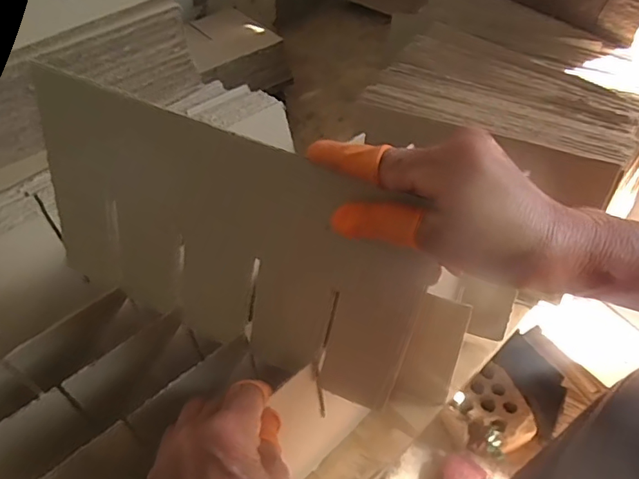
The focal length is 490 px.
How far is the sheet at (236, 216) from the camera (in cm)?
32.8
